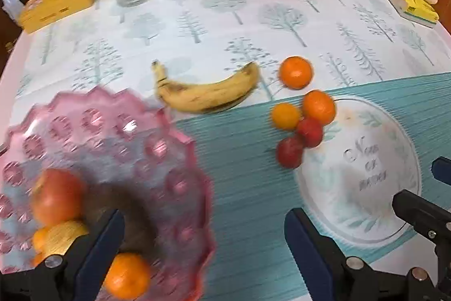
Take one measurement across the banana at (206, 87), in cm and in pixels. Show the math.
Actual size ≈ 12.0 cm
Edges: (155, 86), (253, 88)
Size in pixels = √((253 - 155)² + (88 - 86)²) = 98 px
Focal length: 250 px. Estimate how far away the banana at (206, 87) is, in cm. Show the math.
Depth = focal length · actual size / size in pixels = 250 · 12.0 / 98 = 30.6 cm
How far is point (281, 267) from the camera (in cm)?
22.5
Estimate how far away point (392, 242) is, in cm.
21.8
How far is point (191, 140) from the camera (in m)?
0.21
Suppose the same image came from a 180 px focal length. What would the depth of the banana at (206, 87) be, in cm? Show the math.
Depth = focal length · actual size / size in pixels = 180 · 12.0 / 98 = 22.0 cm
